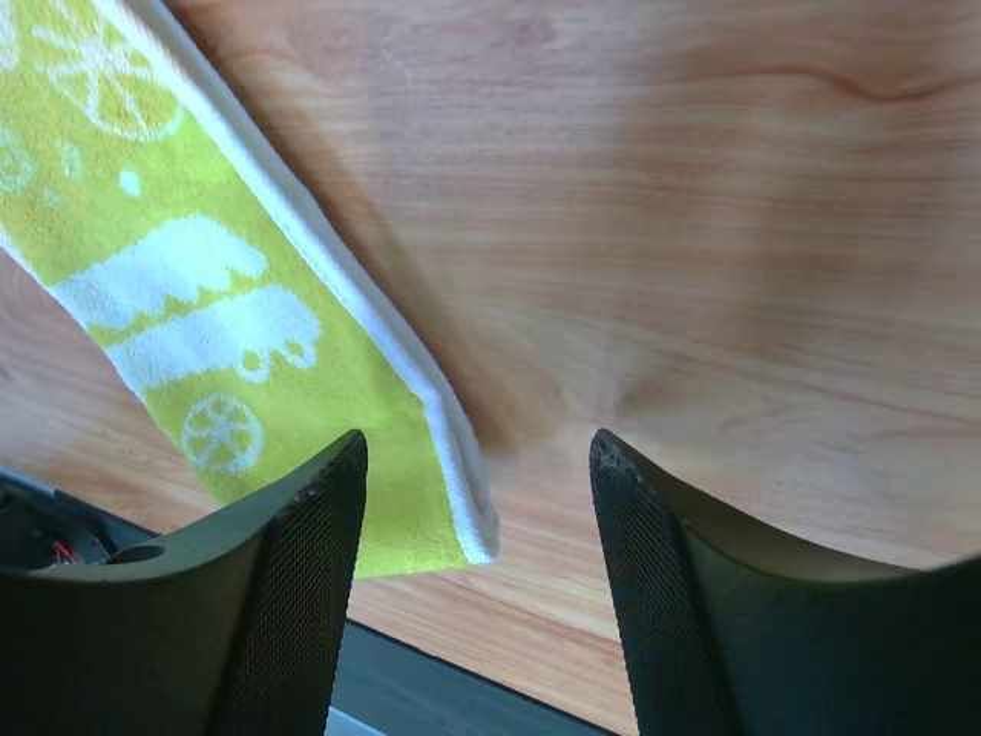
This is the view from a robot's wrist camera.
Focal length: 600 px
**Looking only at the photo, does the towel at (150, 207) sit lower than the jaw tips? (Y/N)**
N

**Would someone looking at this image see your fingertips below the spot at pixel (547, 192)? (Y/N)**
Y

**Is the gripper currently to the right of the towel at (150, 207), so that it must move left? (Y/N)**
Y

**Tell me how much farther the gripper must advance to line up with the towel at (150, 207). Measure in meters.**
0.063 m

